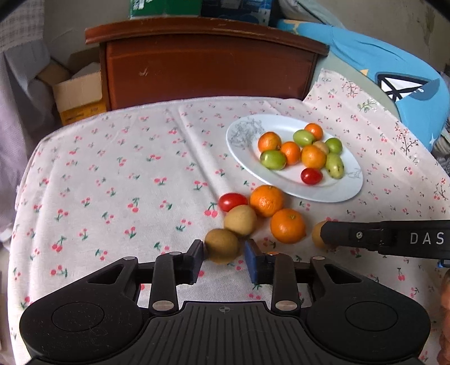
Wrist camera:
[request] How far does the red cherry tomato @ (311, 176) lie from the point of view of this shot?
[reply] The depth is 23.0 centimetres.
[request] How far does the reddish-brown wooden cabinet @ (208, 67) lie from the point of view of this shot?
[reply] The depth is 33.7 centimetres.
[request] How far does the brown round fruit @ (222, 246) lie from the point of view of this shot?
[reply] The depth is 15.4 centimetres.
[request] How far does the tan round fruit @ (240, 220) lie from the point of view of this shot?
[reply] The depth is 17.1 centimetres.
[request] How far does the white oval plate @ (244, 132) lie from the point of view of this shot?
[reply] The depth is 29.7 centimetres.
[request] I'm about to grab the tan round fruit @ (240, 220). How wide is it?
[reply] 2.7 centimetres wide.
